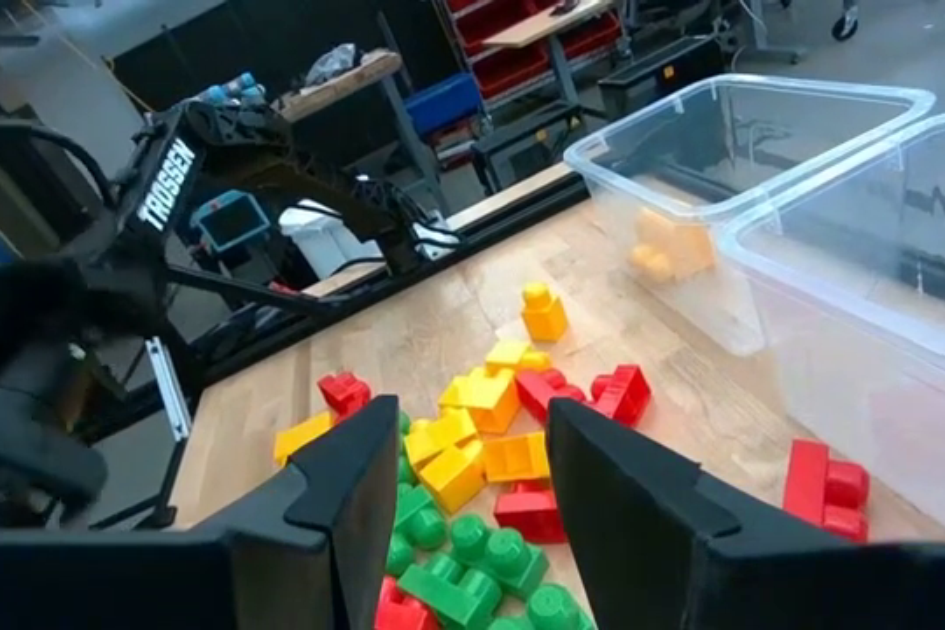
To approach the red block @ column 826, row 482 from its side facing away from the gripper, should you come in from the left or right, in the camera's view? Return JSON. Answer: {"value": "right"}
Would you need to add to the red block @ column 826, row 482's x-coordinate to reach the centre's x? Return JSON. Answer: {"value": "no"}
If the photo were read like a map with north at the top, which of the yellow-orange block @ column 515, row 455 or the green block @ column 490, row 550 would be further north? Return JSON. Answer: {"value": "the yellow-orange block"}
